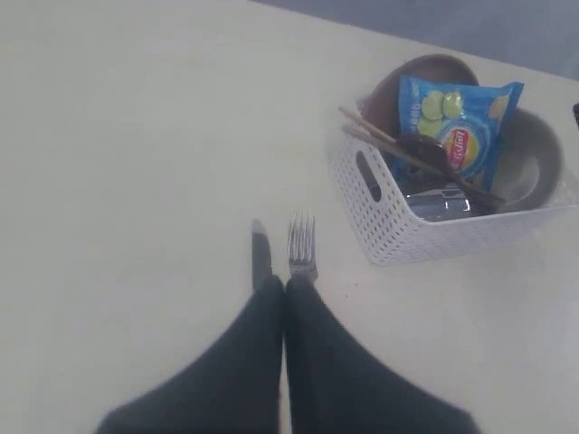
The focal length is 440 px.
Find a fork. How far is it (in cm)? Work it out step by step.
Pixel: (302, 226)
Opposite edges: (287, 247), (314, 246)
Size in pixels = sqrt((314 - 287)^2 + (247 - 246)^2) = 27 px
True size ≈ 2.6 cm
Depth = focal length * true size / size in pixels = 440 * 2.6 / 27 = 42.4 cm
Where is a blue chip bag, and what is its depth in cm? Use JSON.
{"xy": [463, 117], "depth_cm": 41.7}
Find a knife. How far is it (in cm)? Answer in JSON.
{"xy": [262, 271], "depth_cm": 38.6}
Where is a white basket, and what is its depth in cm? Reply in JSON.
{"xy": [393, 235], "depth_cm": 37.3}
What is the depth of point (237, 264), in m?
0.384
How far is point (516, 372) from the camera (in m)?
0.414
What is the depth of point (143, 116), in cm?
44.6
